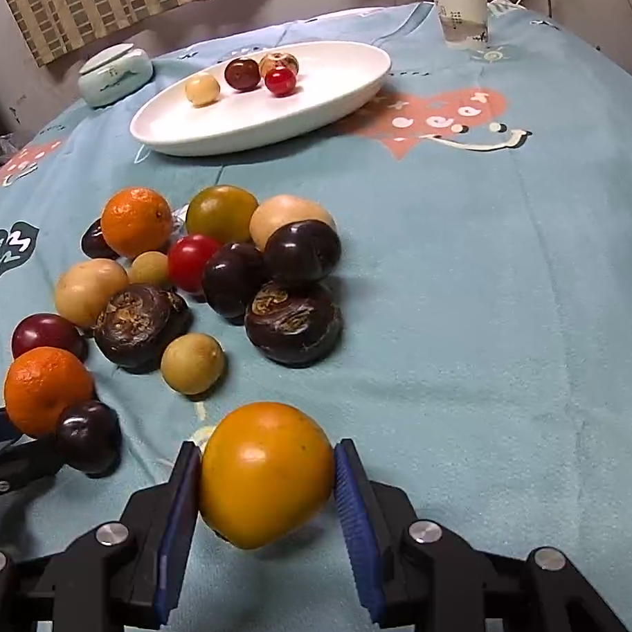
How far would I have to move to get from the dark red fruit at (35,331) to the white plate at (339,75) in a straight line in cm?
about 36.8 cm
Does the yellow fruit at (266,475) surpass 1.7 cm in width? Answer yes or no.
yes
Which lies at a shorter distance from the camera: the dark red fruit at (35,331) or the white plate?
the dark red fruit
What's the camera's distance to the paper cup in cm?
about 32.8 cm
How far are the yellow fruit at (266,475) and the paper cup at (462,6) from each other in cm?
about 51.8 cm
